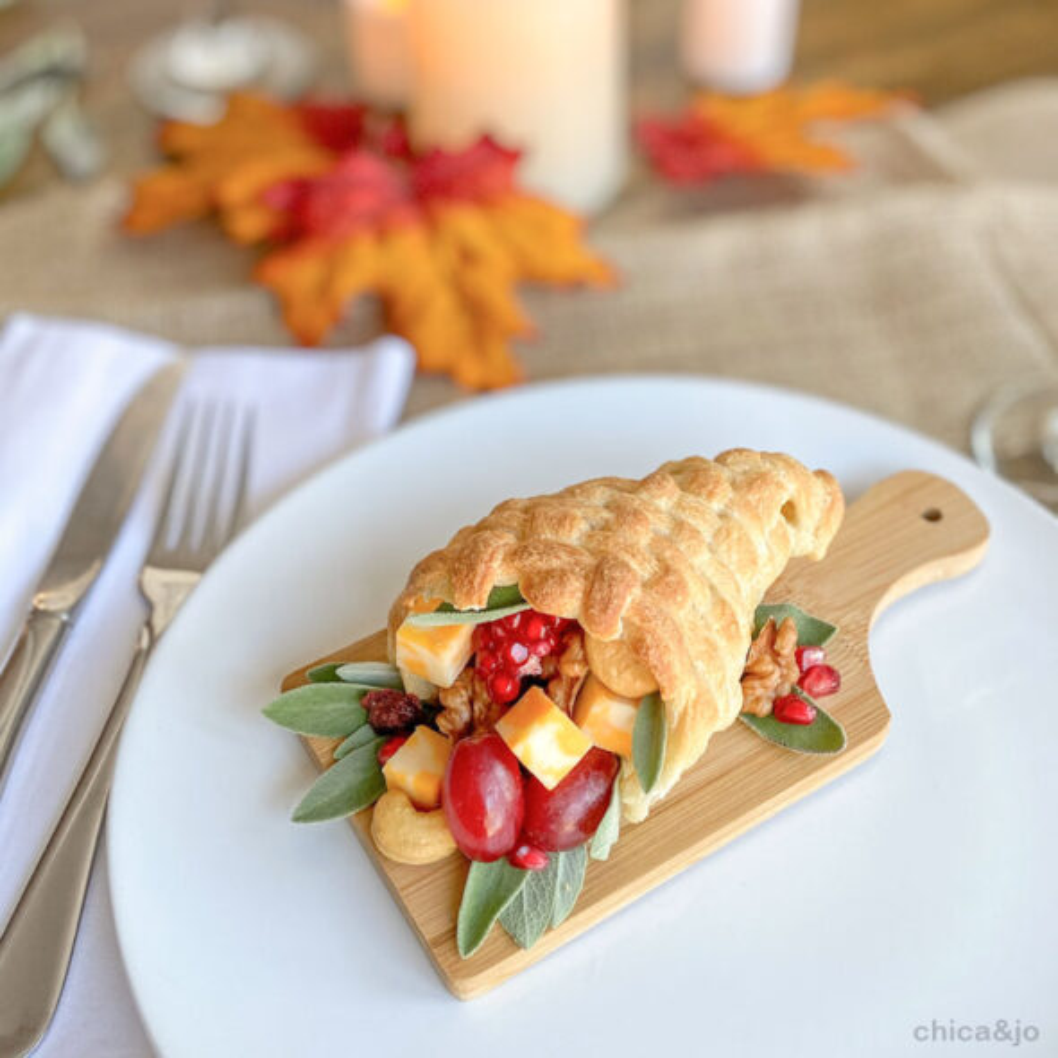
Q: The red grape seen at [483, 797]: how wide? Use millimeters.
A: 18 mm
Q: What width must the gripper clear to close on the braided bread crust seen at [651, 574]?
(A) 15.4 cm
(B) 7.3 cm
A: B
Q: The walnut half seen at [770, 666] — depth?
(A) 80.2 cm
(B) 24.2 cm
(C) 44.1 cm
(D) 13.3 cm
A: C
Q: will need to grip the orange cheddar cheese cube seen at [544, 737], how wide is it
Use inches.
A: 0.8 in
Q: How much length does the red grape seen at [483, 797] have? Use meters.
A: 0.028 m
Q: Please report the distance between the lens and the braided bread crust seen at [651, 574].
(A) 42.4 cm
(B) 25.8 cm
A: A
